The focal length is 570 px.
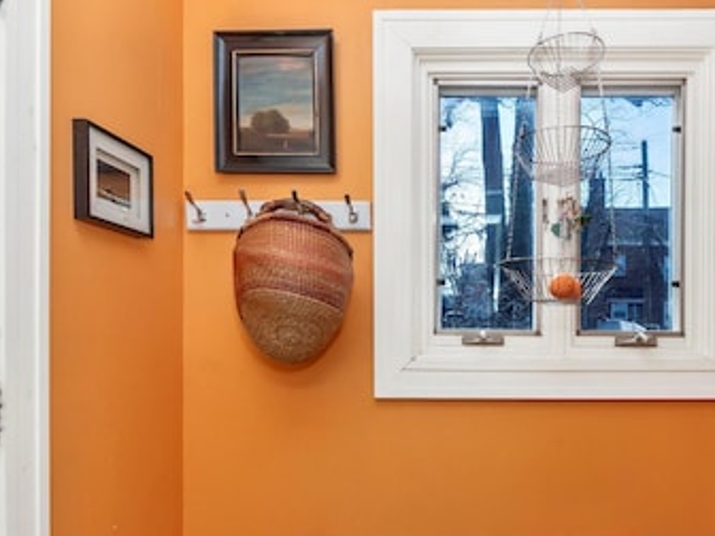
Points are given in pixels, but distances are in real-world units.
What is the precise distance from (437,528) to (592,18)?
1.73 m

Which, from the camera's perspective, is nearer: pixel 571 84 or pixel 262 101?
pixel 571 84

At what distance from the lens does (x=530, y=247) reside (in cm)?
190

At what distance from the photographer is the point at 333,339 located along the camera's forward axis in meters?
1.83

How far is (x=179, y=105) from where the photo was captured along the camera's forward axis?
2.09m

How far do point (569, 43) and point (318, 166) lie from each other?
905 mm

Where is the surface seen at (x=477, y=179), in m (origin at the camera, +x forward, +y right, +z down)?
(1.98, 0.43, -0.29)

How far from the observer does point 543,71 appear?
186cm

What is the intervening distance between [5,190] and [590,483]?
1691 millimetres

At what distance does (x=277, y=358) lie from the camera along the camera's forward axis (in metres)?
1.77

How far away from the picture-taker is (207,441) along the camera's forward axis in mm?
1931

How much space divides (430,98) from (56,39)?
104 cm

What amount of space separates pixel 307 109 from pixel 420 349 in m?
0.86

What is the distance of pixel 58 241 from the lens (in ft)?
4.88

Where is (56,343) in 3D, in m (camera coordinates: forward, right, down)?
(1.45, -0.67, 0.19)

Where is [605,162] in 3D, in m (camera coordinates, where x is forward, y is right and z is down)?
(1.88, 0.85, -0.35)

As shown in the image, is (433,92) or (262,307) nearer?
(262,307)

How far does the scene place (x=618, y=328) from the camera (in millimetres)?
1780

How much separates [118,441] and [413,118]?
131 cm

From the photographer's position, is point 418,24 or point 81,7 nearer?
point 81,7

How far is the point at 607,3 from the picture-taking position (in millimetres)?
1879
